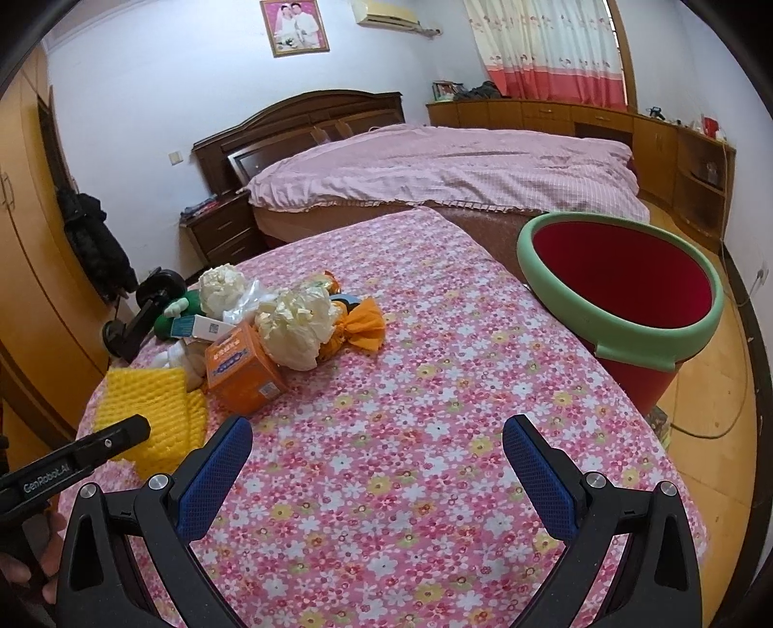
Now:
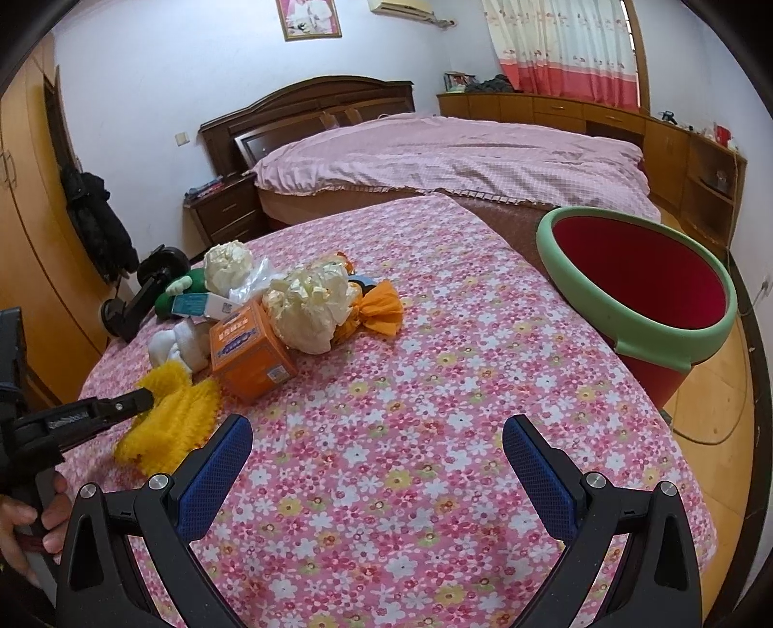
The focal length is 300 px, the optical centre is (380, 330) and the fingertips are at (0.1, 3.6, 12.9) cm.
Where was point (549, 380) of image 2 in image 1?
[525, 387]
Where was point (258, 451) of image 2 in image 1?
[252, 462]
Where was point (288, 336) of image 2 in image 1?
[277, 355]
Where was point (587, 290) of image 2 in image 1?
[564, 296]
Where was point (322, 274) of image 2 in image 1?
[304, 296]
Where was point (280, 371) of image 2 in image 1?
[271, 387]
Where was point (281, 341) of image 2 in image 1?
[271, 359]
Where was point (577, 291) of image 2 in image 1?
[555, 297]
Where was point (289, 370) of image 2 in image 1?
[279, 386]
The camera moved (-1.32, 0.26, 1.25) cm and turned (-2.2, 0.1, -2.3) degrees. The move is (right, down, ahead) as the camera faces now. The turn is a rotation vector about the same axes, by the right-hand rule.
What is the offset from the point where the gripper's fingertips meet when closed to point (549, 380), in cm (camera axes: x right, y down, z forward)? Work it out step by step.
Match in image 1: (525, 387)
Lens distortion: too large to triangulate
Depth by eye: about 16.2 cm
Right of the camera: about 10.4 cm
Down from the camera: about 3.1 cm
From the fingertips = (right, down, depth) - fingertips = (10.4, 3.1, 16.2) - (0.1, 3.6, 12.9) = (10.3, -0.5, 3.3) cm
Between the fingers? no
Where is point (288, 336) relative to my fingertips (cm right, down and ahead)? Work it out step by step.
Match in image 1: (277, 355)
Lens distortion: too large to triangulate
Depth by eye: about 18.8 cm
Right of the camera: about -6.0 cm
Down from the camera: about 0.4 cm
From the fingertips = (right, down, depth) - fingertips = (-6.0, 0.4, 18.8) - (0.1, 3.6, 12.9) = (-6.1, -3.2, 5.9) cm
Between the fingers? no
